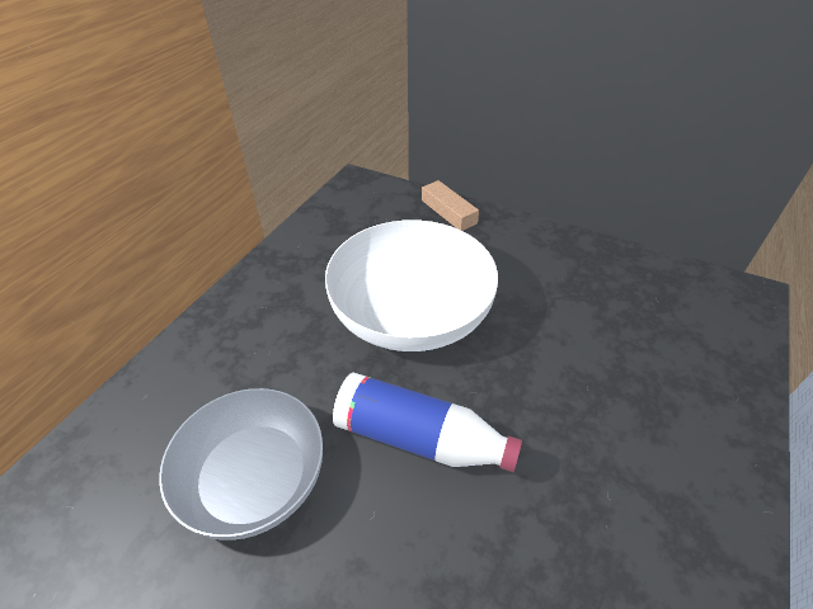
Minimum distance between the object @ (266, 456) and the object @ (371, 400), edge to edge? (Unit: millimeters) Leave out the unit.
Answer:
16
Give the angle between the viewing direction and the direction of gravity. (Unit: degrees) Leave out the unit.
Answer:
44
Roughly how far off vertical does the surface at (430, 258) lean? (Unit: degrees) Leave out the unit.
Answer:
51
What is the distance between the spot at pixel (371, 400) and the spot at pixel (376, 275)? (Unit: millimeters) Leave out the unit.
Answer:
218
